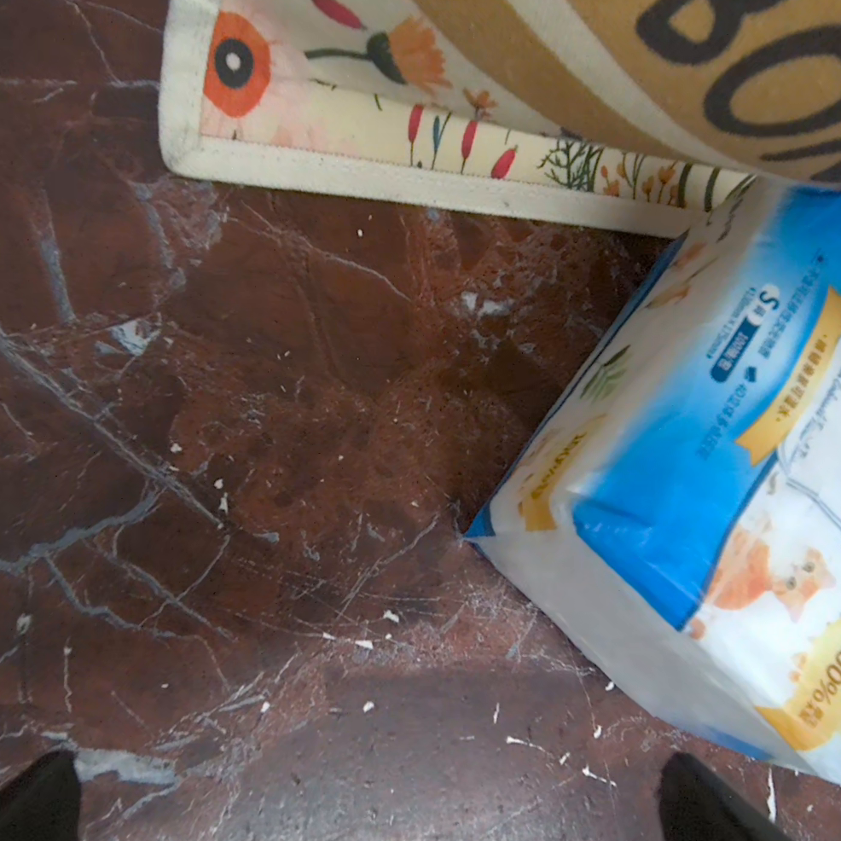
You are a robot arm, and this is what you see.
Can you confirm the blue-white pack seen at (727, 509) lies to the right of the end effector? yep
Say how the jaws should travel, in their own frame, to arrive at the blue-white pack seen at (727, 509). 79mm to the right, then 21mm up, then 48mm forward
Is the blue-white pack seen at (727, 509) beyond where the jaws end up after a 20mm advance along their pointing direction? yep
